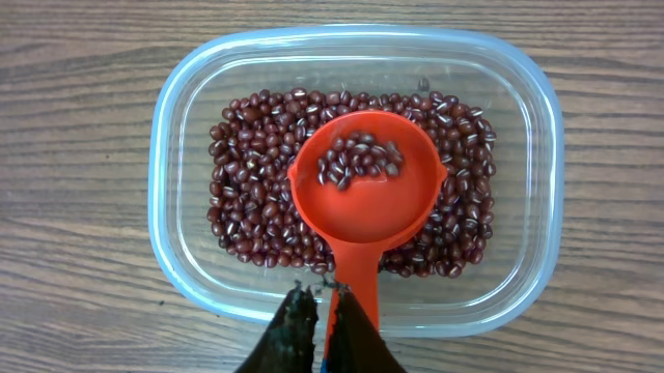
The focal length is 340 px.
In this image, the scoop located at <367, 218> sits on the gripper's right.
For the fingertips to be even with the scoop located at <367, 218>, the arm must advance 5.9 cm.
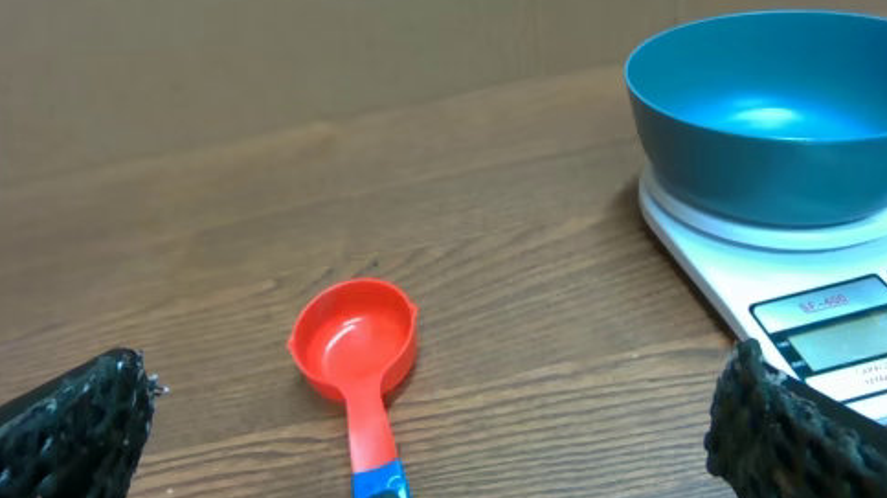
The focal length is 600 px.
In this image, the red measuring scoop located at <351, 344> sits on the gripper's left.
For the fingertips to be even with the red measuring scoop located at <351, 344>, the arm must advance 17.9 cm.
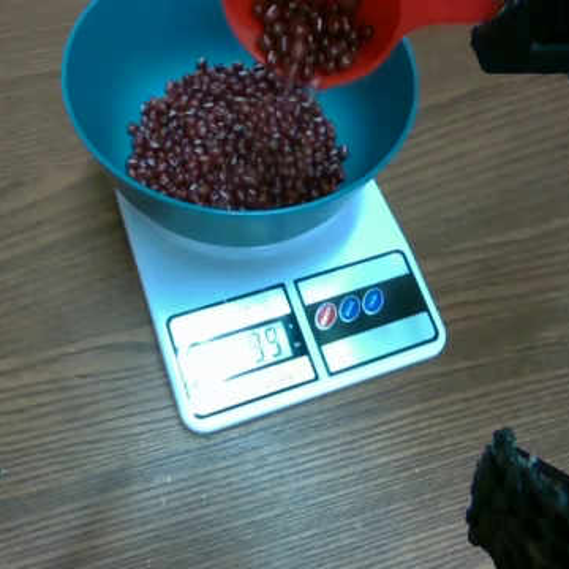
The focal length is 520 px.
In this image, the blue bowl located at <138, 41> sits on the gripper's left.
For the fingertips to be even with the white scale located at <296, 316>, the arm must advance 17.2 cm.
